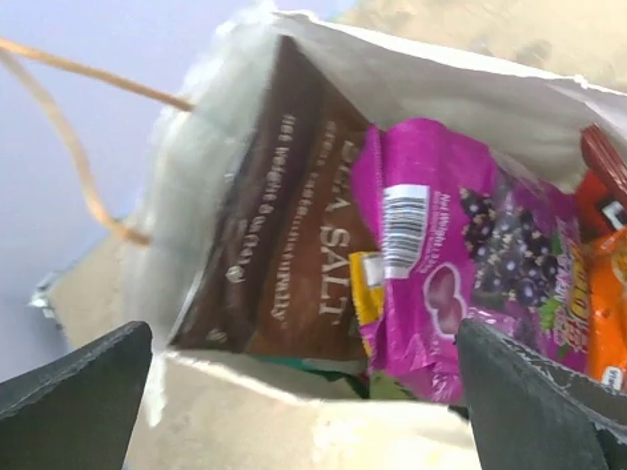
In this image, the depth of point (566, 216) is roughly 30.4 centimetres.
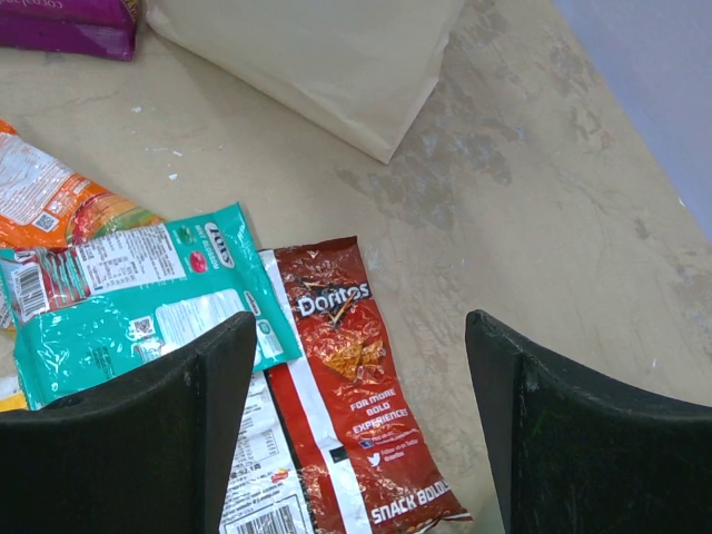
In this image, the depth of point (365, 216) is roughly 39.2 centimetres.
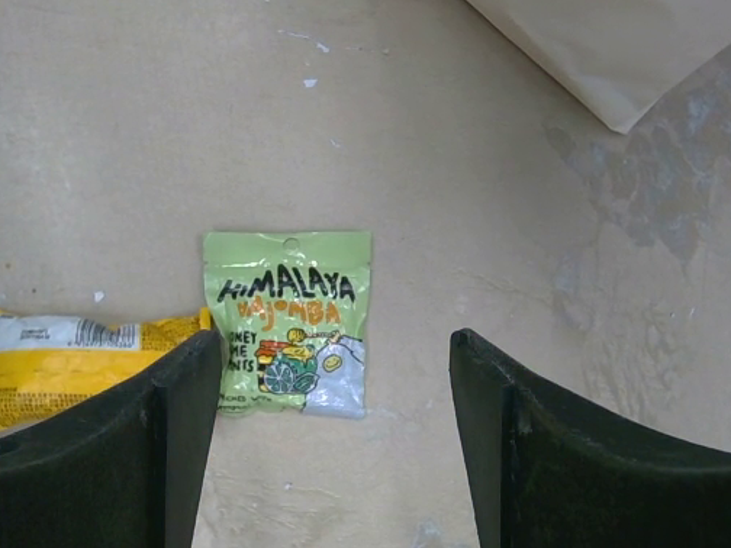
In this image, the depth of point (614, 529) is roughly 6.2 centimetres.
